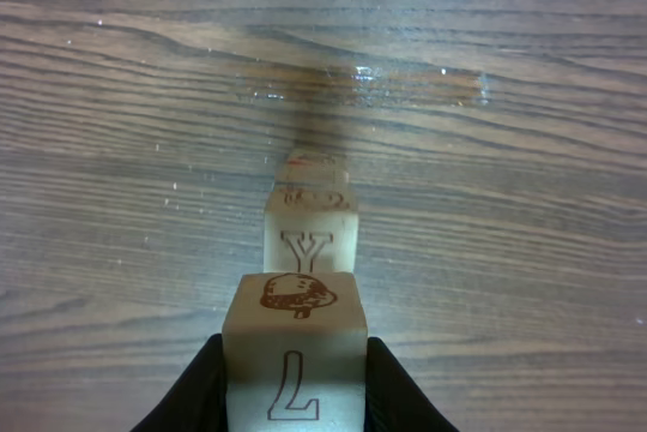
gripper translation to the cream cube at (x=292, y=318): left 3 mm / up 16 mm / back 5 mm
gripper translation to the tower at (x=312, y=234): right 1 mm / up 13 mm / forward 40 mm
